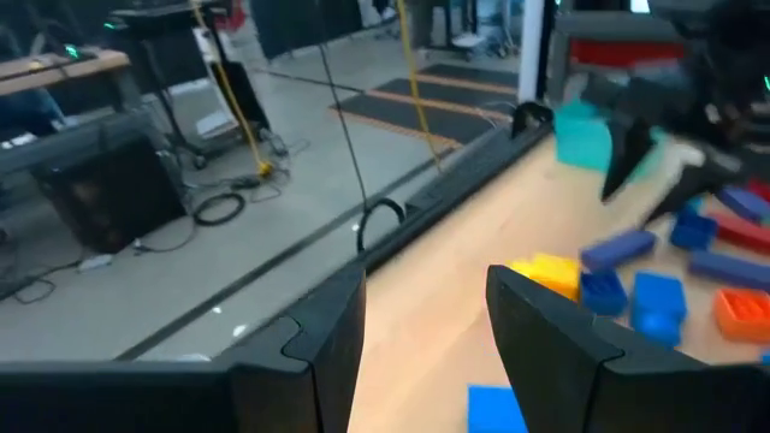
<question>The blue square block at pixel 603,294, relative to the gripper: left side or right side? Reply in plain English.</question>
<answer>Looks like right.</answer>
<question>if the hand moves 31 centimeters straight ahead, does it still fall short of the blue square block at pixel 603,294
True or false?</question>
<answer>False</answer>
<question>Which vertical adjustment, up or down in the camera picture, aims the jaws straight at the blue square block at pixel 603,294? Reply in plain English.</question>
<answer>Should be down.</answer>
